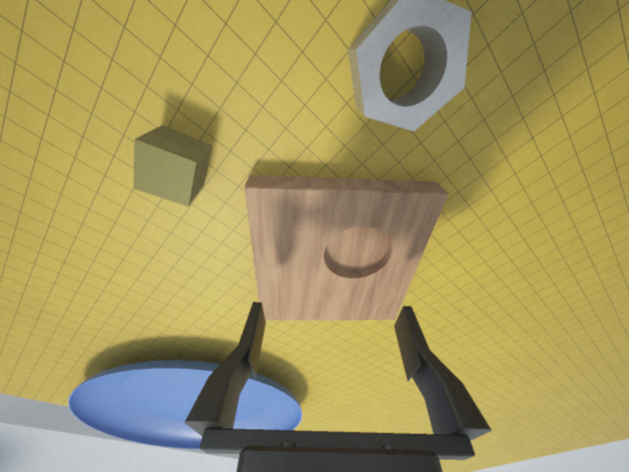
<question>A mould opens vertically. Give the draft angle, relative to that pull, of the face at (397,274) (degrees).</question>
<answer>90°</answer>
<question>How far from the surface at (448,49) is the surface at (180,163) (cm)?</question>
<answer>11.1 cm</answer>
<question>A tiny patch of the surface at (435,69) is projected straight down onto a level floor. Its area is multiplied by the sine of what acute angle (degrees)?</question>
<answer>0°</answer>
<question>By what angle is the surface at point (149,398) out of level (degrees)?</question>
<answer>0°</answer>
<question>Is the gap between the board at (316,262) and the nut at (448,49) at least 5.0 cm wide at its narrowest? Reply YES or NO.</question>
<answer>NO</answer>
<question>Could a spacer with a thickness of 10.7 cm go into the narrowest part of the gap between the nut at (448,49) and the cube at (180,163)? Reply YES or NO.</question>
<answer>NO</answer>
